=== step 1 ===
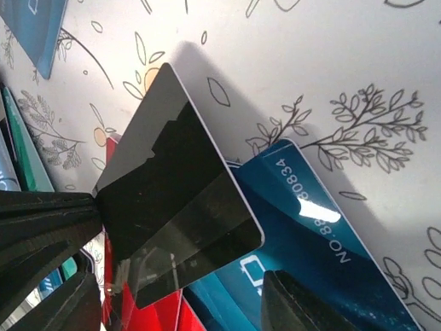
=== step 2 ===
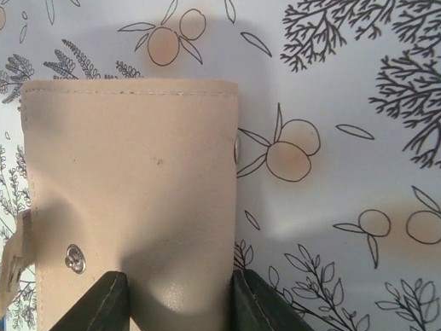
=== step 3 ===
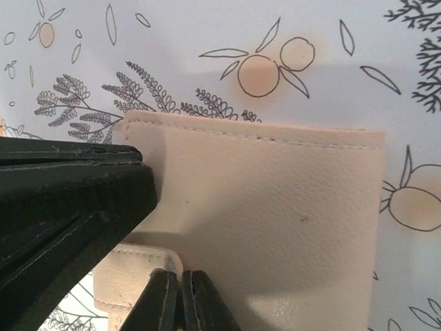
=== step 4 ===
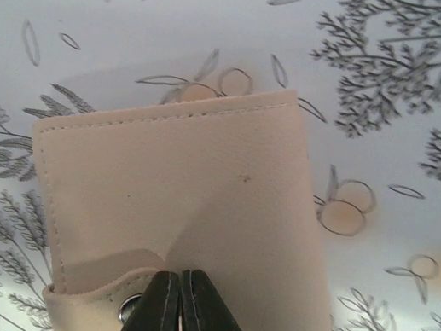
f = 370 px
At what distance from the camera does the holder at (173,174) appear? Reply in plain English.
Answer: I'd say 9.2cm.
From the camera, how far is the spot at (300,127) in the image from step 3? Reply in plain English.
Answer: Its depth is about 8.7cm.
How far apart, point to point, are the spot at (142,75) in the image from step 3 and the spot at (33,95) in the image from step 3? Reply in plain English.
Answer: Estimated: 5.9cm.
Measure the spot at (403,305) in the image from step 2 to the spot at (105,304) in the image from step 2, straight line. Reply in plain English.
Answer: Around 6.1cm.
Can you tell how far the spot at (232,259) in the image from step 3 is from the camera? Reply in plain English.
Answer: The camera is 9.5cm from the spot at (232,259) in the image from step 3.
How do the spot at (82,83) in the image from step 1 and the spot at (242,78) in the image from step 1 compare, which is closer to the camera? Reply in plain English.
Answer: The spot at (242,78) in the image from step 1, it seems.
